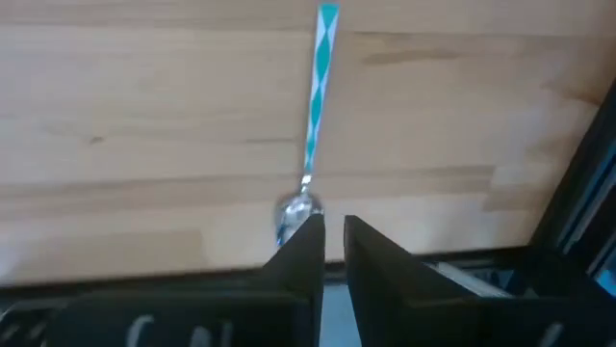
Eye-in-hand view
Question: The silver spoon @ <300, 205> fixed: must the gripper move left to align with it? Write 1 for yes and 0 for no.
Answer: 1

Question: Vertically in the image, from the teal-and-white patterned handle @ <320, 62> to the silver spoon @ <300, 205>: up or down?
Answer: Down.

